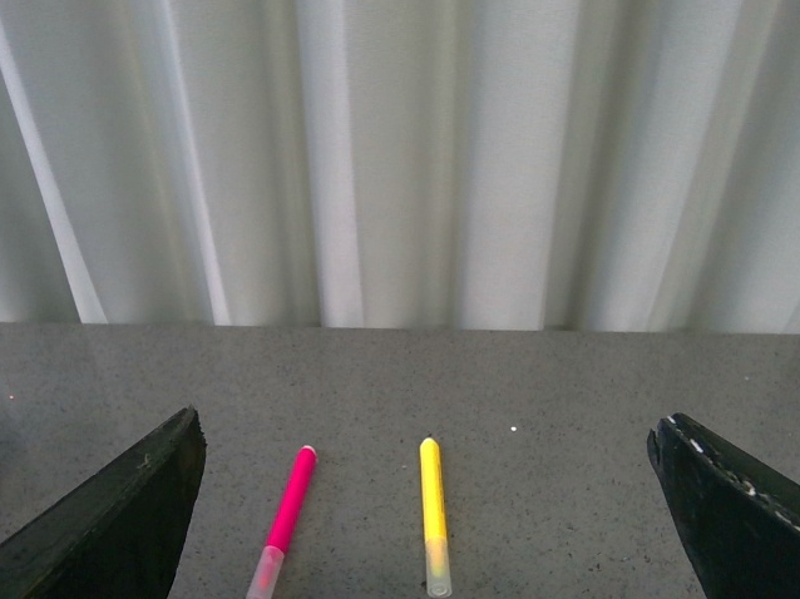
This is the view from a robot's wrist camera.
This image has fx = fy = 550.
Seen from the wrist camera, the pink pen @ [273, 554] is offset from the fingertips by 3.1 in to the left.
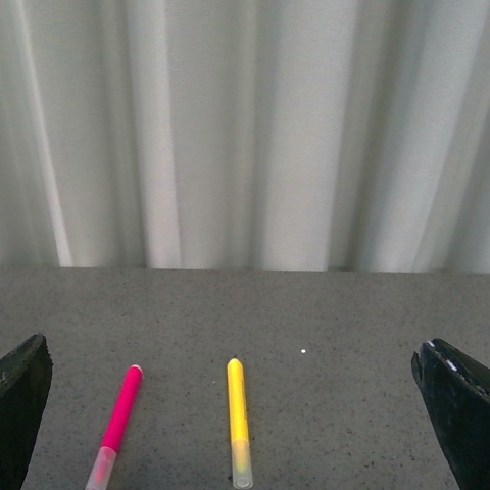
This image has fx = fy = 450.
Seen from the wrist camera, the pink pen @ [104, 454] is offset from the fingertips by 3.1 in to the left.
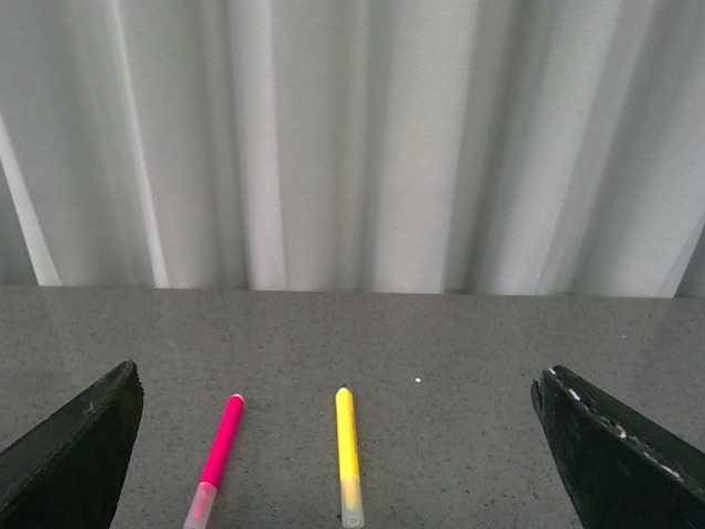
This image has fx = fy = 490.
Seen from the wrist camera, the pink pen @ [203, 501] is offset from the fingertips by 3.0 in to the left.
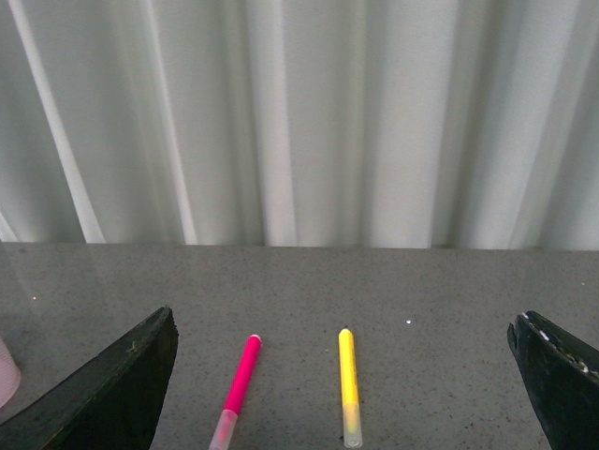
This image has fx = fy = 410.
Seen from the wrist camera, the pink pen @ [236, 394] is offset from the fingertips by 2.9 in to the left.
